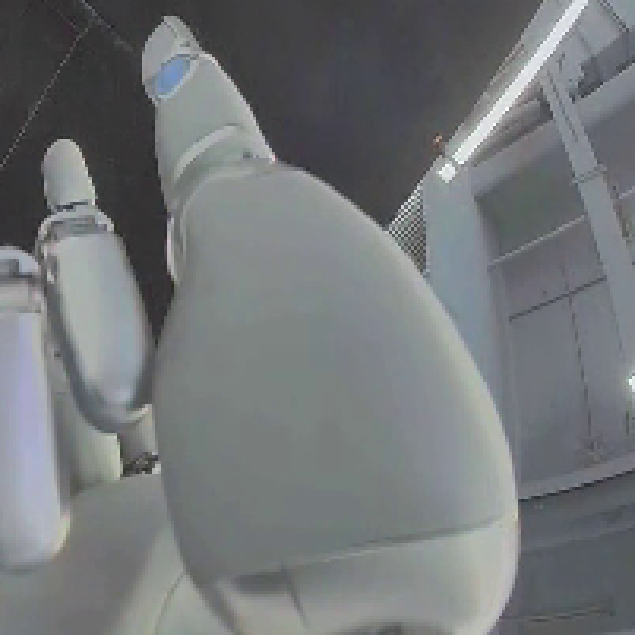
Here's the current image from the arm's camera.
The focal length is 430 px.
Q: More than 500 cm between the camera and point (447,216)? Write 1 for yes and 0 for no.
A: 0
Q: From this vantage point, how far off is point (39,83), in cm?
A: around 65.6 cm
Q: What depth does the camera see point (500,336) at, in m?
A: around 2.925 m
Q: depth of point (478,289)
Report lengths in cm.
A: around 269.7 cm
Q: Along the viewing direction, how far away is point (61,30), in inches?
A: around 27.5 in
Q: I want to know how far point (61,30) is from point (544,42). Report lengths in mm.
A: around 2428 mm
